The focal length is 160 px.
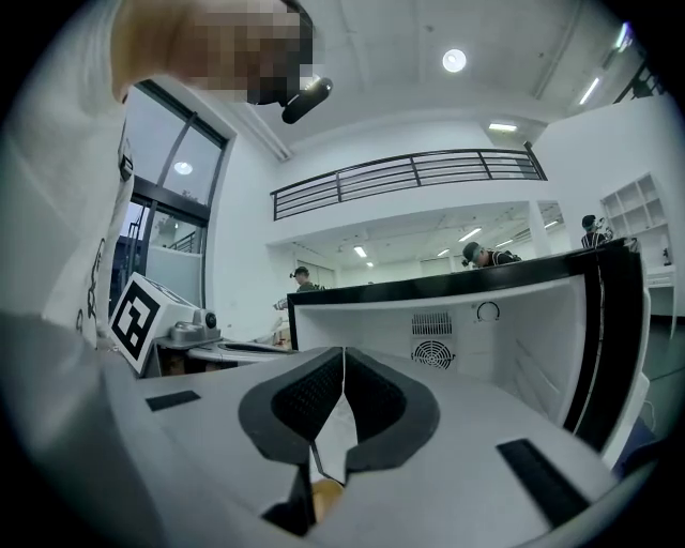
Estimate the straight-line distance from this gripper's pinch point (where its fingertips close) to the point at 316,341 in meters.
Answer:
0.208

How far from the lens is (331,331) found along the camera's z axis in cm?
32.7

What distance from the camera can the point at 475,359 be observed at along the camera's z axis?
25.9 cm

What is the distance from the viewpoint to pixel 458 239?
149.13 inches

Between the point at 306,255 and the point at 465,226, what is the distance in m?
4.090

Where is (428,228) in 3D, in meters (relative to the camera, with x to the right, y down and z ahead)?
(1.906, -0.945, 3.332)

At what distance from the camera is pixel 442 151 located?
7.900ft

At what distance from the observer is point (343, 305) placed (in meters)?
0.217

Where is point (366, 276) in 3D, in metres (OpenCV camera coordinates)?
(0.704, 0.184, 4.911)

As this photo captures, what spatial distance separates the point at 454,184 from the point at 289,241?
128.70 inches

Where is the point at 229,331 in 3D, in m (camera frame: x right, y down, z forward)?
(-1.798, 0.958, 2.167)

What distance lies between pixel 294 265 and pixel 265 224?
1.271m

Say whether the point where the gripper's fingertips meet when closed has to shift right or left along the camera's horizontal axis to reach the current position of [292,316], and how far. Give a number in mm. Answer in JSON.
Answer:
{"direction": "left", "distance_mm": 86}

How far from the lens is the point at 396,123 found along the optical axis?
2709mm

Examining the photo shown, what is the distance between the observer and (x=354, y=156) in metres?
2.907

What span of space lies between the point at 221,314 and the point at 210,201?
6.333 feet

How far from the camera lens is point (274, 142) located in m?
2.971

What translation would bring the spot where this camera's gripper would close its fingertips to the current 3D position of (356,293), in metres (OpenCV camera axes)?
(0.024, -0.024, 0.096)

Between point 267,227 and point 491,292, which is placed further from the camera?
point 267,227

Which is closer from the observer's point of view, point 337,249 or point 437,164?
point 437,164

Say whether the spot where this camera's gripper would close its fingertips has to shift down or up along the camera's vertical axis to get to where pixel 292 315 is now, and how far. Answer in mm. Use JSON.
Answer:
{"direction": "down", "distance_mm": 28}

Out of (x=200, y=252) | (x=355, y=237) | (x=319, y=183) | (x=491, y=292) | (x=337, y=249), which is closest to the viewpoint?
(x=491, y=292)

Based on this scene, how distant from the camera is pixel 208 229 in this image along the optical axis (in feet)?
7.190

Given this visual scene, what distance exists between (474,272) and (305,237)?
3.183m

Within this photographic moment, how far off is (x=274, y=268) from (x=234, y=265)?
976 mm

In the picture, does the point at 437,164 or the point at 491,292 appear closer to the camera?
the point at 491,292

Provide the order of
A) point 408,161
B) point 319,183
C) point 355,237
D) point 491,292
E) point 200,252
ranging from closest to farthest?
point 491,292, point 200,252, point 408,161, point 319,183, point 355,237
